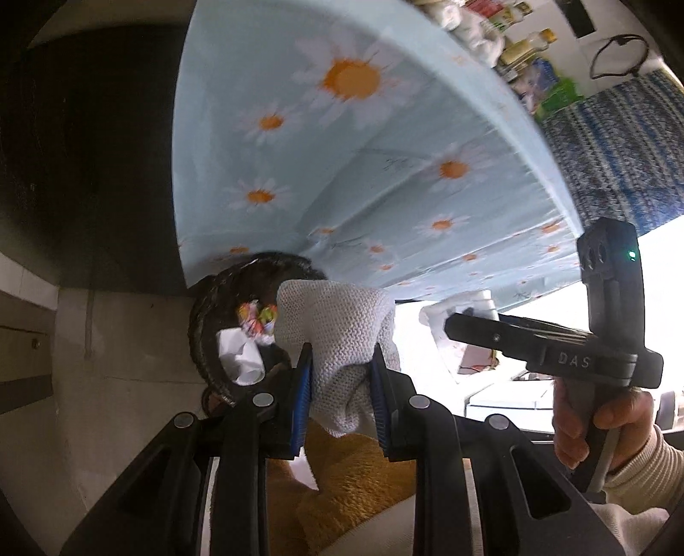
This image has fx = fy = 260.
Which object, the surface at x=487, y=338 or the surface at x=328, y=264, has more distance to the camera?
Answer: surface at x=328, y=264
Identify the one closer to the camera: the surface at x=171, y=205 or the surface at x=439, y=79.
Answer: surface at x=439, y=79
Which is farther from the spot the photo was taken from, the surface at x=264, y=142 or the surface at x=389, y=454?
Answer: surface at x=264, y=142
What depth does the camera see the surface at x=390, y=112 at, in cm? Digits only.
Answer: 12.0
